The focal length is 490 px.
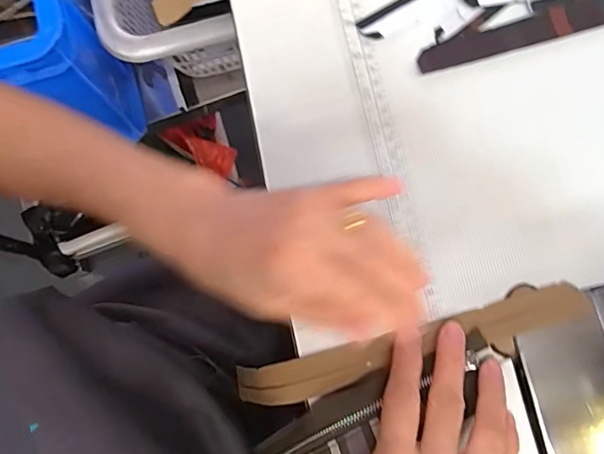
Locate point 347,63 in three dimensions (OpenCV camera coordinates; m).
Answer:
(0.031, -0.110, 0.324)

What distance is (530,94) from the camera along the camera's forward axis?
1.011 ft

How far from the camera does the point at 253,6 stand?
0.340 metres

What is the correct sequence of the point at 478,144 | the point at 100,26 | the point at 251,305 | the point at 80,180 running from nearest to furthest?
1. the point at 251,305
2. the point at 80,180
3. the point at 478,144
4. the point at 100,26

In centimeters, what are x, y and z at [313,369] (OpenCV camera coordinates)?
(0.7, 8.2, 28.4)

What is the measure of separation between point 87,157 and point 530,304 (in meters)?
0.264

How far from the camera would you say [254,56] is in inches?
12.97

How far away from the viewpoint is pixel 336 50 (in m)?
0.325

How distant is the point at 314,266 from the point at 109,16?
0.395 metres

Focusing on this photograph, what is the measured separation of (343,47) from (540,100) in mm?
136

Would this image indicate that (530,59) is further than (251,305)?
Yes

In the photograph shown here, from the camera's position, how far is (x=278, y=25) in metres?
0.332

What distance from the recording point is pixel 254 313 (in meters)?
0.247

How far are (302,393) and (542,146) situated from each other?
0.706ft

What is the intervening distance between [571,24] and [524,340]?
0.704 feet

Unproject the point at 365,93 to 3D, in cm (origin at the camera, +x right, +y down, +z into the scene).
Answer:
(4.3, -8.9, 31.7)

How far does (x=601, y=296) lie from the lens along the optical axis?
276 mm

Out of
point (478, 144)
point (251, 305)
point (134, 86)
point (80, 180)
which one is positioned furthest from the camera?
point (134, 86)

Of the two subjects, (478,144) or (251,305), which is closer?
(251,305)

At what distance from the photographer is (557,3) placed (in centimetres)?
31.5

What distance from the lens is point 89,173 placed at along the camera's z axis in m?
0.269

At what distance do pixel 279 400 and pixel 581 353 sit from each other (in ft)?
0.580

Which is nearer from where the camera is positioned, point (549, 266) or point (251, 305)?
point (251, 305)
